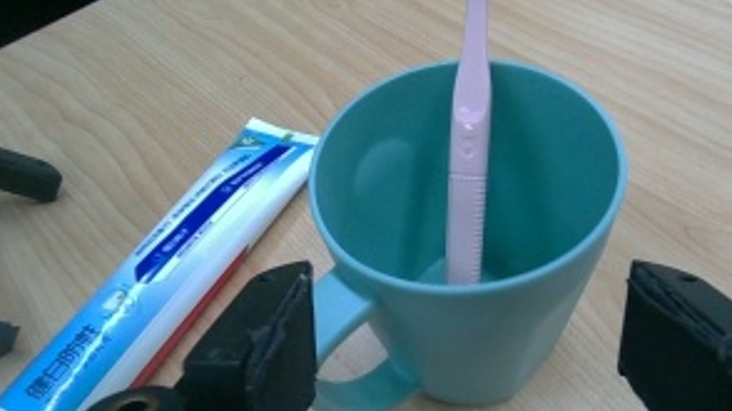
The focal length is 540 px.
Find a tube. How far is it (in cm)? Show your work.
Pixel: (95, 359)
Opposite edges: (105, 283), (168, 340)
Apparent span = √((168 - 105)² + (340 - 283)²) = 85 px
Actual span ≈ 3.5 cm
Depth = focal length × actual span / apparent span = 540 × 3.5 / 85 = 22.2 cm
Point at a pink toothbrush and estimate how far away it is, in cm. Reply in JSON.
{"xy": [469, 138], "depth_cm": 17.0}
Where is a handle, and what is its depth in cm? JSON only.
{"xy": [359, 399], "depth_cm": 18.4}
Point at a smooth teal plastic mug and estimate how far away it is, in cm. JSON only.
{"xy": [469, 337], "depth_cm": 14.8}
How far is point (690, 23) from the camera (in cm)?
33.0
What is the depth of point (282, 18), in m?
0.379
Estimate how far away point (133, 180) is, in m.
0.305
